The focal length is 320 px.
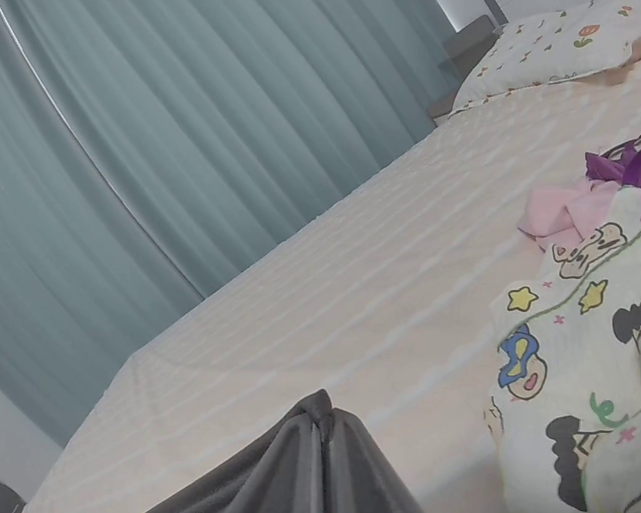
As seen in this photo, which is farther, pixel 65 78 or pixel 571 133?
pixel 65 78

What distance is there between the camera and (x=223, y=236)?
1381mm

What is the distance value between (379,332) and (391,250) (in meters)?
0.180

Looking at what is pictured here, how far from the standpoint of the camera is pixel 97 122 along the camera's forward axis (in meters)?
1.161

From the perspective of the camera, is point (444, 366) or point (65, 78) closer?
point (444, 366)

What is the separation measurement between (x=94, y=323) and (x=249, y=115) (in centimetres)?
129.4

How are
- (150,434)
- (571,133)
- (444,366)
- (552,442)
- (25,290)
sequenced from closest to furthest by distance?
(552,442) → (444,366) → (571,133) → (150,434) → (25,290)

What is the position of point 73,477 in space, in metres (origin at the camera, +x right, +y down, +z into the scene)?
(-0.516, 0.466, 0.476)

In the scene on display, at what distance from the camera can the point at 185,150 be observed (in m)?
1.256

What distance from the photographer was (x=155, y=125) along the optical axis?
1207 millimetres

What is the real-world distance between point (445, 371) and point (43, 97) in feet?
5.987

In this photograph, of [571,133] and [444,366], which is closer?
[444,366]

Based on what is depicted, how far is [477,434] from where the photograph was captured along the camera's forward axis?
0.175 m

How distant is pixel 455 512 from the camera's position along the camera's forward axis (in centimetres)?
14.2

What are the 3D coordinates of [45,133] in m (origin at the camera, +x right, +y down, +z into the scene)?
(-1.286, -0.574, 1.128)

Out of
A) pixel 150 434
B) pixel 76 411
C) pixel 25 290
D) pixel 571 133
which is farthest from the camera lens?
pixel 76 411

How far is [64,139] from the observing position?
1.154m

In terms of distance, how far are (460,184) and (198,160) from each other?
111.6 cm

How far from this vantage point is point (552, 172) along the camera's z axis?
0.349 m

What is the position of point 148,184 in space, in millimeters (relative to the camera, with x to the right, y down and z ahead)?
(-753, -316, 1271)

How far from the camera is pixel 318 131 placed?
1.312 metres

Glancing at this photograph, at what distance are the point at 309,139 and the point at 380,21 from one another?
0.656 m

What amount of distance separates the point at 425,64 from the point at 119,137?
143.9cm
